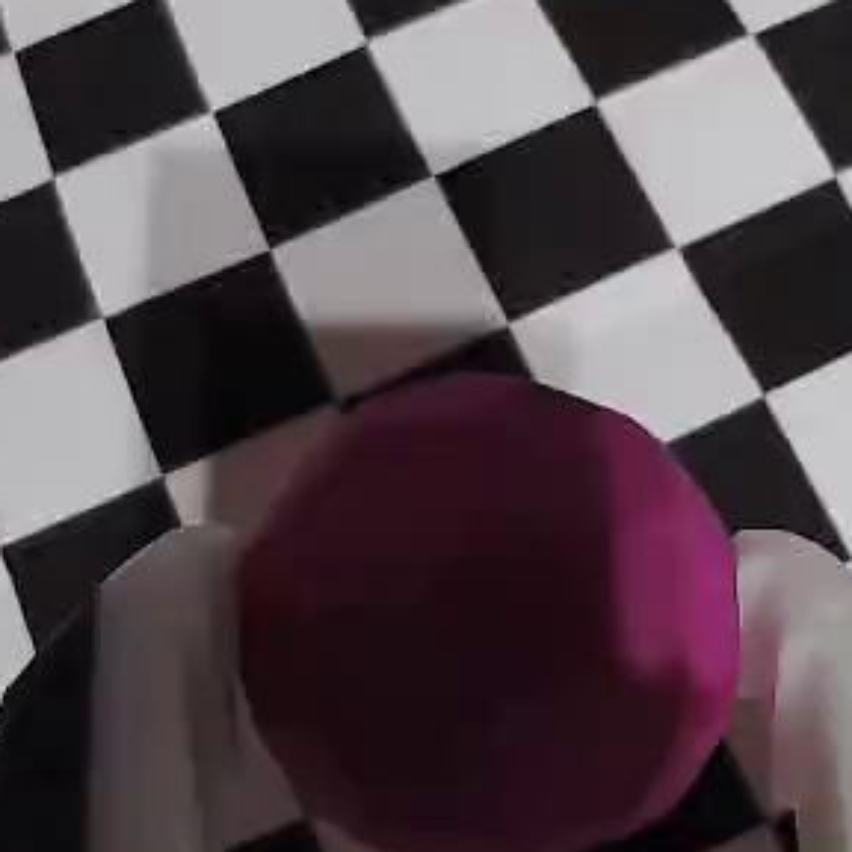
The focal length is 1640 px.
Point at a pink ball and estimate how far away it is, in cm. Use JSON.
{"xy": [495, 628], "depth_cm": 11.1}
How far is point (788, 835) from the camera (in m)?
0.153
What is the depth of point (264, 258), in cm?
17.9
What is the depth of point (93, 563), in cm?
16.5
